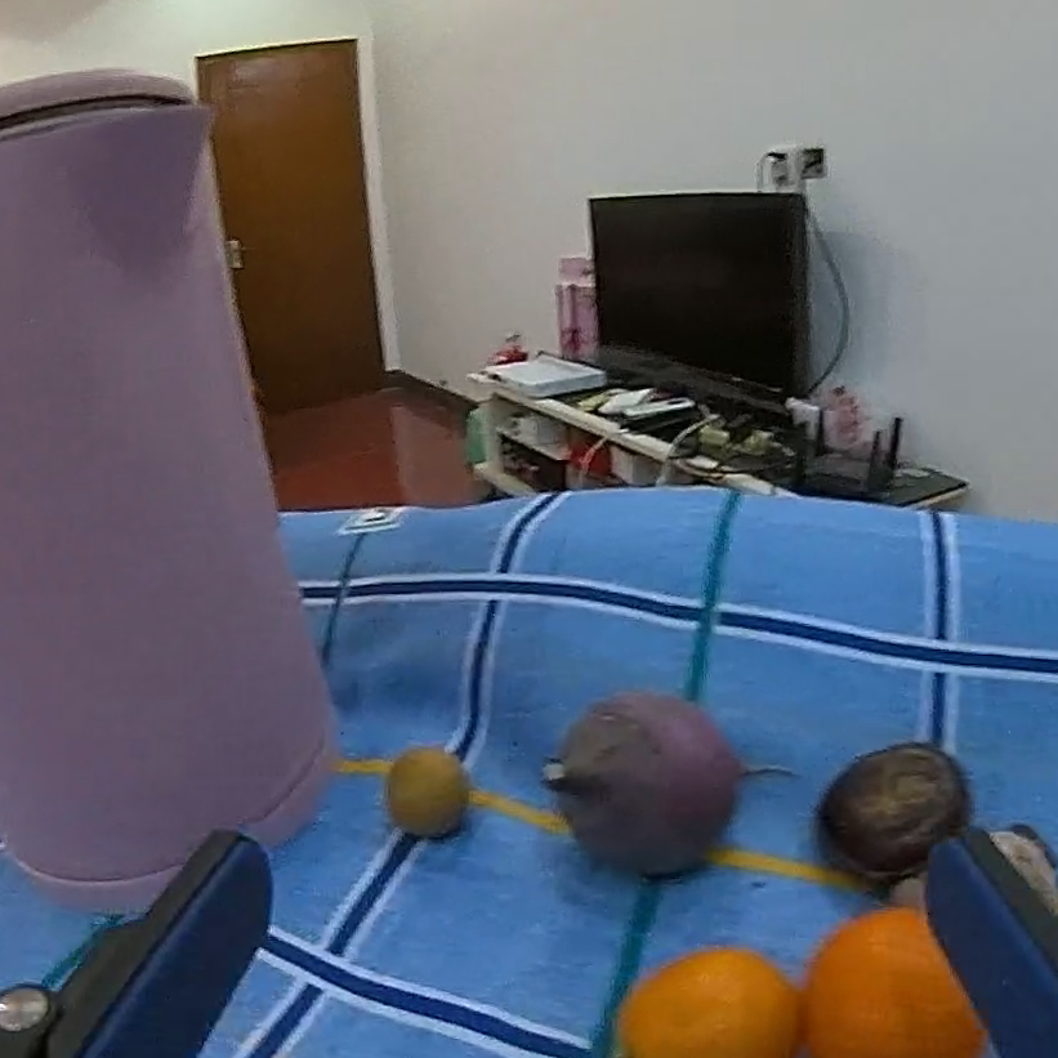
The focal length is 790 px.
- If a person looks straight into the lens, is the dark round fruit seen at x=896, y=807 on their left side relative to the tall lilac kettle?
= yes
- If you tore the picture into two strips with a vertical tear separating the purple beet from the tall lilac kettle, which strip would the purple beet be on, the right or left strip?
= right
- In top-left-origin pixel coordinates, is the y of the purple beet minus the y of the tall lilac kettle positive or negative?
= positive
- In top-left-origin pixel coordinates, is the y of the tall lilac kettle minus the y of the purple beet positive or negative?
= negative
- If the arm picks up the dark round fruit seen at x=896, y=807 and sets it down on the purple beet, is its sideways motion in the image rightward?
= no
